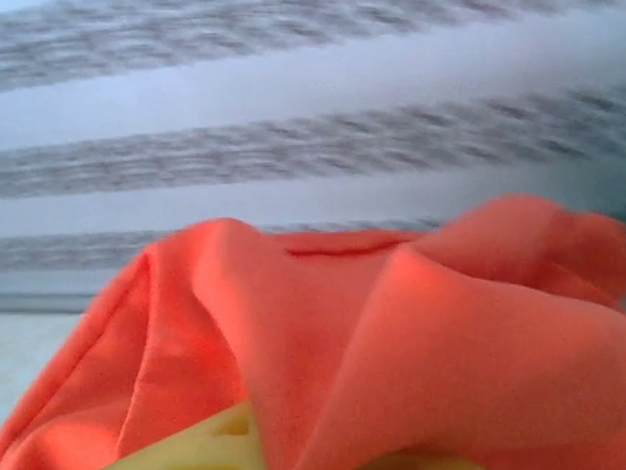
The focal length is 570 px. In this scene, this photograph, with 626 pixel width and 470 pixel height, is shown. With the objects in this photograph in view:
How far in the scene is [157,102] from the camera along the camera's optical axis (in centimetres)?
46.7

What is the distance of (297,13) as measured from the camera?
1.272 feet

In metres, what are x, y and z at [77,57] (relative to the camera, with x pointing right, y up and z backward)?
(-0.189, 0.142, -0.440)

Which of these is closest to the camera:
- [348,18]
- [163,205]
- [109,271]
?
[348,18]

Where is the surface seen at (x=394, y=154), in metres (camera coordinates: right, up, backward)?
(0.068, 0.067, -0.479)

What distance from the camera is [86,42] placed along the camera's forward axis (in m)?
0.43

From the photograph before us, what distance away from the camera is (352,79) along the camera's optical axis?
425 mm

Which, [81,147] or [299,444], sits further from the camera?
[81,147]

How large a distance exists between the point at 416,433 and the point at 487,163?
422 mm

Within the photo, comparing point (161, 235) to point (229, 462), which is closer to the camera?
point (229, 462)

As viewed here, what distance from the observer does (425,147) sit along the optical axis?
46.9cm

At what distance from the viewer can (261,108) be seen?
0.46m

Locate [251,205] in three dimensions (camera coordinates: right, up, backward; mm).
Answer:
(-61, 29, -557)

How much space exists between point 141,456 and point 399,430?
0.112ft

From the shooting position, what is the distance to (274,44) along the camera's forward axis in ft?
1.34

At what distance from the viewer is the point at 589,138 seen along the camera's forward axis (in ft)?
1.44

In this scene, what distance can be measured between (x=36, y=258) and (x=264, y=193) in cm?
34.2

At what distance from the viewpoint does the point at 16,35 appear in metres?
0.43

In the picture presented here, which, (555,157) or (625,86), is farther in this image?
(555,157)

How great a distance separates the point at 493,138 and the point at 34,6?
0.37 metres

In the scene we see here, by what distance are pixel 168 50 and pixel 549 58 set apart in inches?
10.76

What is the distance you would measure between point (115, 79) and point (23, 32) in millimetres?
77

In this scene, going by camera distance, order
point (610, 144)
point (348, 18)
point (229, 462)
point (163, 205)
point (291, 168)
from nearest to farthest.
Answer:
point (229, 462) → point (348, 18) → point (610, 144) → point (291, 168) → point (163, 205)
